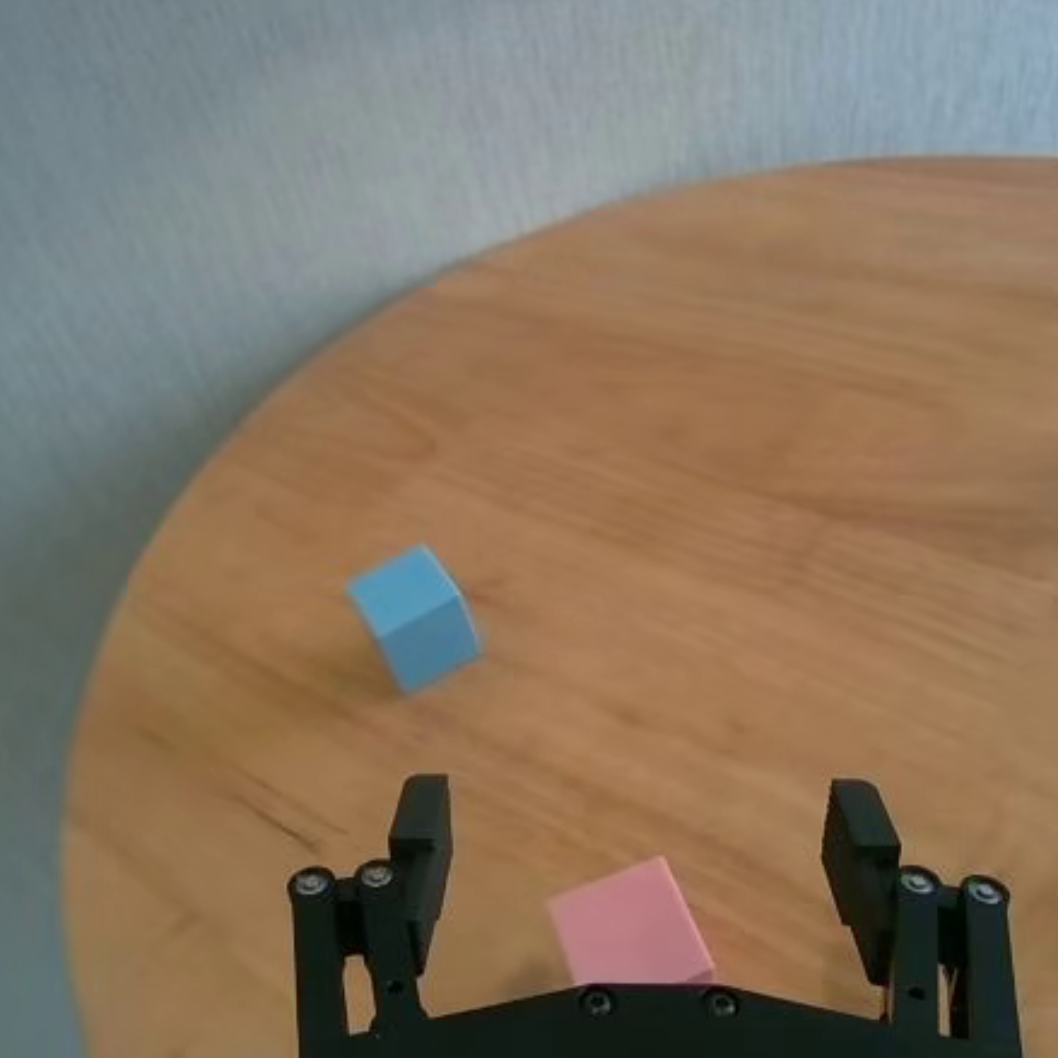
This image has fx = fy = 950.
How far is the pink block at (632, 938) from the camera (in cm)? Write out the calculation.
Real span ~ 2.9 cm
Opposite edges: (568, 964), (689, 916)
Apparent span = sqrt((689 - 568)**2 + (964 - 916)**2) = 130 px
Depth = focal length * real span / apparent span = 950 * 2.9 / 130 = 21.2 cm
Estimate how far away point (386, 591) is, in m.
0.306
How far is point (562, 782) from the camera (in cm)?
28.0
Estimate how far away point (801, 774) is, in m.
0.270
